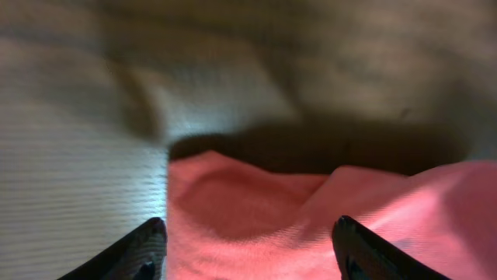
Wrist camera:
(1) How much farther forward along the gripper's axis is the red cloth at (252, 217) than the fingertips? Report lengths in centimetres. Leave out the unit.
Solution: 1.9
